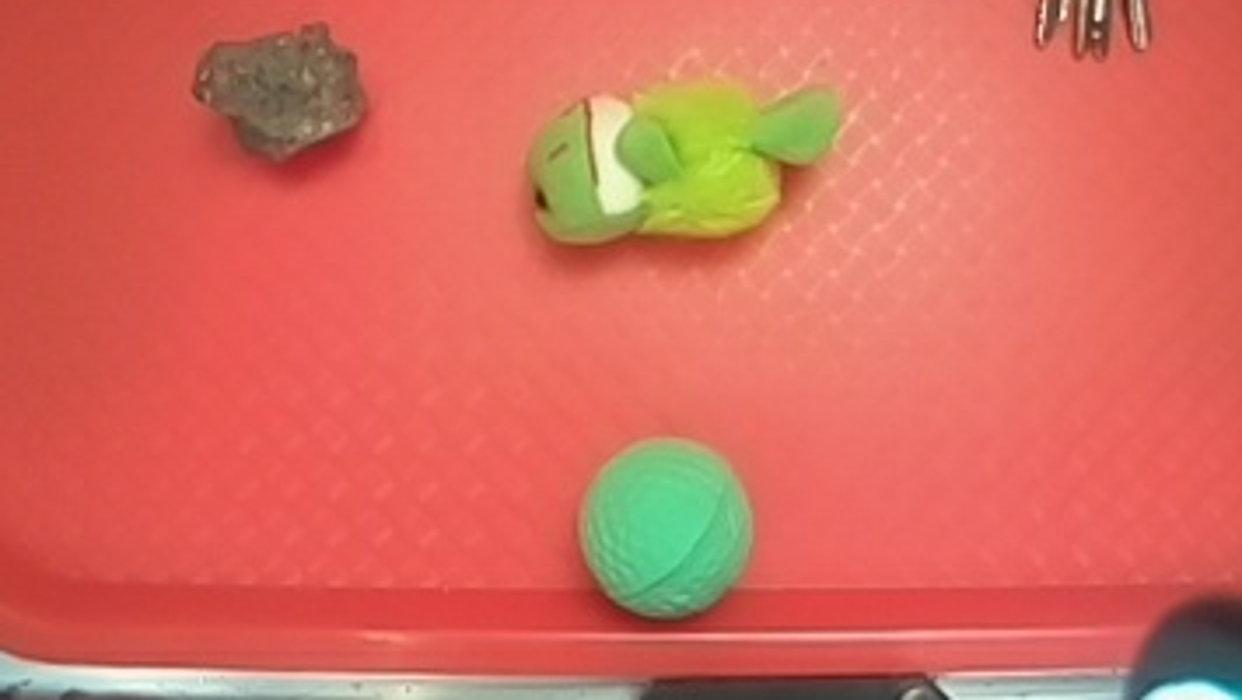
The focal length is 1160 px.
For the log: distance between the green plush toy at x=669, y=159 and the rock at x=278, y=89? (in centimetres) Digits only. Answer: 9.6
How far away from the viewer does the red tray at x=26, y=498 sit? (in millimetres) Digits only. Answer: 280
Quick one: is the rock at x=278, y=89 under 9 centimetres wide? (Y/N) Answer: Y
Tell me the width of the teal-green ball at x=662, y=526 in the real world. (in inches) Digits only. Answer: 1.5
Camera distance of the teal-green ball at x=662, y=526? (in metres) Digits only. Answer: 0.257
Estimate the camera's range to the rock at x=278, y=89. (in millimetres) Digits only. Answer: 273
